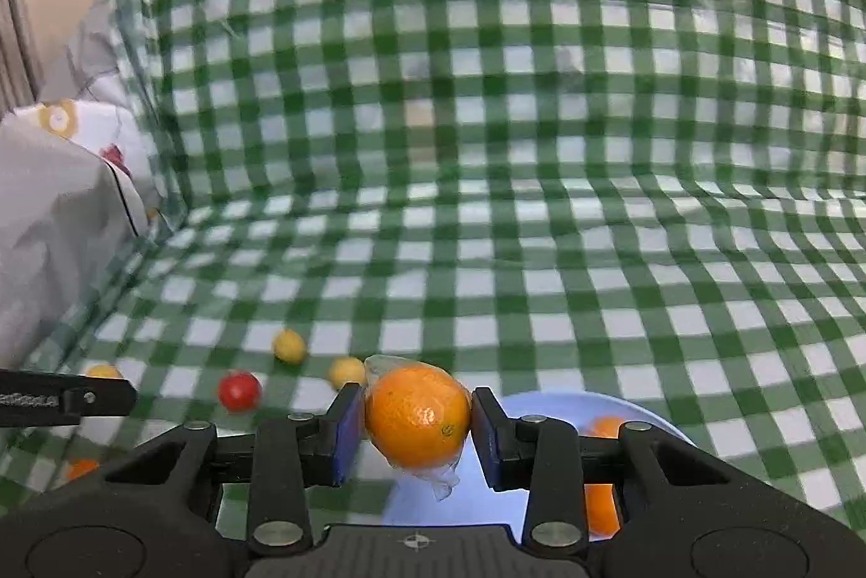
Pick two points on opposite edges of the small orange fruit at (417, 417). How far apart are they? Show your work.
True span ≈ 3.2 cm
Edge pixels: (417, 364), (417, 469)
Apparent span = 469 − 364 = 105 px
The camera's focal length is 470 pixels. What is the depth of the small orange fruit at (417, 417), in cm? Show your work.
Distance = focal length × true span / apparent span = 470 × 3.2 / 105 = 14.3 cm
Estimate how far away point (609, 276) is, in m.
0.409
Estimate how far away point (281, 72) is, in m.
0.519
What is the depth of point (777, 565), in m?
0.040
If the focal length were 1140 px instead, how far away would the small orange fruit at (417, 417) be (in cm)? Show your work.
Distance = focal length × true span / apparent span = 1140 × 3.2 / 105 = 34.7 cm
